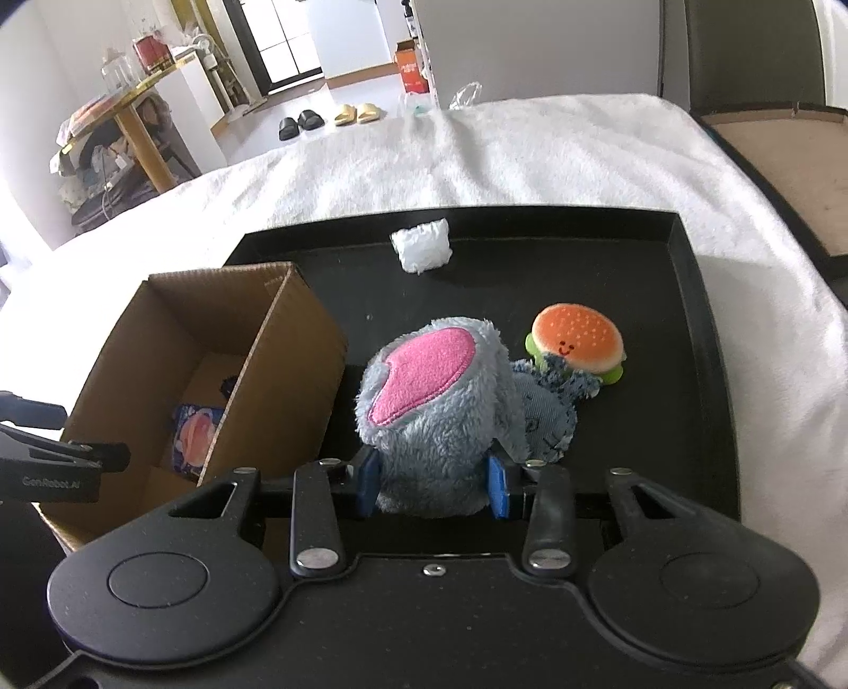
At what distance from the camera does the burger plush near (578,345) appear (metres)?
It's roughly 0.212 m from the lens.
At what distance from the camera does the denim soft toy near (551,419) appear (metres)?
It's roughly 0.206 m from the lens.
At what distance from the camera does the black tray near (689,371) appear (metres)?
It's roughly 0.216 m from the lens.
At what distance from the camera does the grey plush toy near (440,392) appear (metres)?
It's roughly 0.123 m from the lens.
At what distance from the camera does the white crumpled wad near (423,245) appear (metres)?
It's roughly 0.289 m from the lens.
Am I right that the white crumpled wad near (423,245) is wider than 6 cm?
No.
